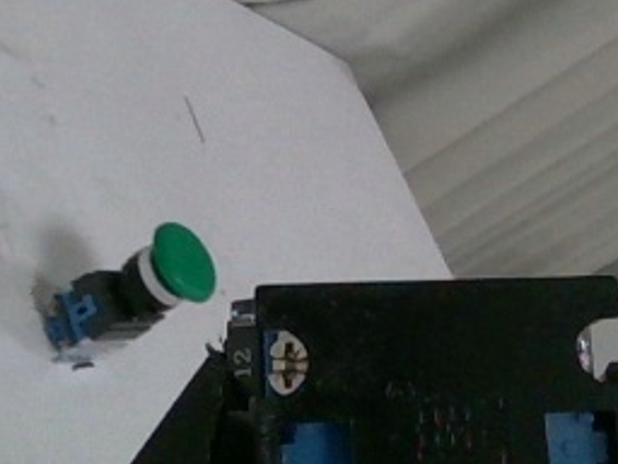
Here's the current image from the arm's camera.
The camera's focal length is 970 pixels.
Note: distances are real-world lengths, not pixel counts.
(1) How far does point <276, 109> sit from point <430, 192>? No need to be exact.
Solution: Close to 52 centimeters.
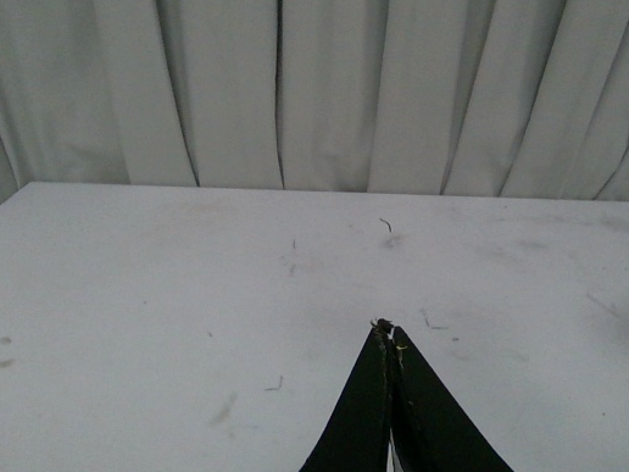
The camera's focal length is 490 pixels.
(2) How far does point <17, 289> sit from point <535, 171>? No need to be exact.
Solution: Close to 65 centimeters.
